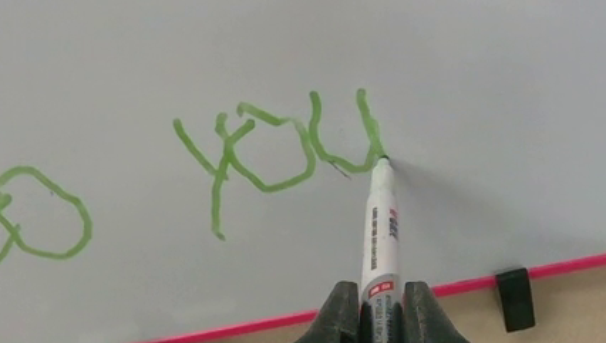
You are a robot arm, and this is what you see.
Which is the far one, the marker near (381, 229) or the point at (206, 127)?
My answer is the point at (206, 127).
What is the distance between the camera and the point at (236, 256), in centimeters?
About 24.6 centimeters from the camera.
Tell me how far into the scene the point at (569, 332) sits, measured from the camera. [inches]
The depth is 10.2 inches.
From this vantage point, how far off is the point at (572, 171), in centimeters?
21.5 centimeters from the camera.
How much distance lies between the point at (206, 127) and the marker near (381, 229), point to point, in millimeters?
I get 78 millimeters.
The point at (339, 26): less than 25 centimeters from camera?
Yes.
